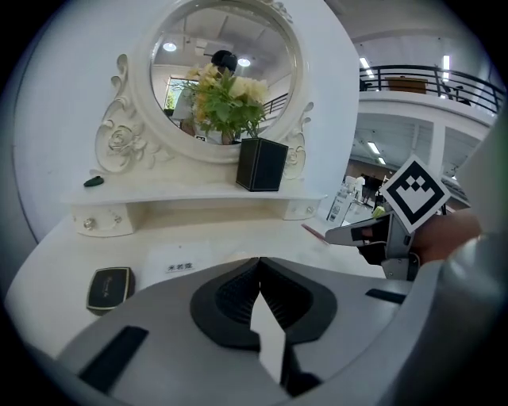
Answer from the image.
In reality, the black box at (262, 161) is 110 mm wide.
